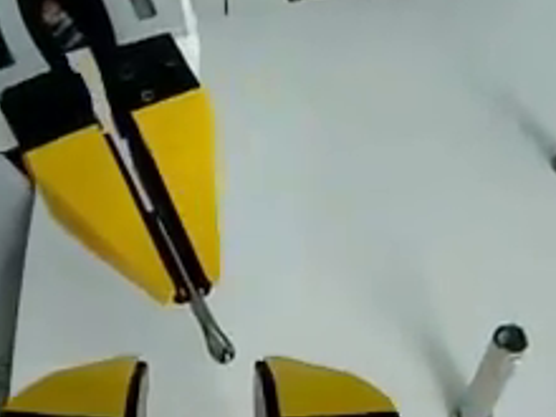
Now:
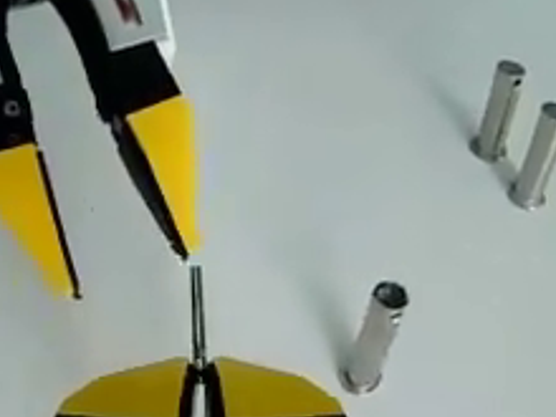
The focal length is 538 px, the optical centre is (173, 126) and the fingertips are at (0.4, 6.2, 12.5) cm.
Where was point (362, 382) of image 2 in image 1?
out of view
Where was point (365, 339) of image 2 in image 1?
[479, 382]
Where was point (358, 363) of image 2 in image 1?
[470, 404]
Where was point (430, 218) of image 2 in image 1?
[523, 245]
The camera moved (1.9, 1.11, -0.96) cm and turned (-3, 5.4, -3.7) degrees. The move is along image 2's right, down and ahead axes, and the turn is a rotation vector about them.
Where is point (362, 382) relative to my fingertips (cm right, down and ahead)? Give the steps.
In image 1: out of view, so can't triangulate
Estimated depth ≈ 19.7 cm
Right of the camera ≈ 7.9 cm
Down from the camera ≈ 10.8 cm
From the fingertips = (right, down, depth) − fingertips = (7.9, 10.8, 19.7) − (0.4, 6.2, 12.5) = (7.5, 4.6, 7.2) cm
Between the fingers? no
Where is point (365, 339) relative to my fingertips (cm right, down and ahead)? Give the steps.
In image 1: (479, 382)
Lens distortion: too large to triangulate
Estimated depth ≈ 18.4 cm
Right of the camera ≈ 7.3 cm
Down from the camera ≈ 8.1 cm
From the fingertips = (right, down, depth) − fingertips = (7.3, 8.1, 18.4) − (0.4, 6.2, 12.5) = (6.9, 1.9, 5.9) cm
Between the fingers? no
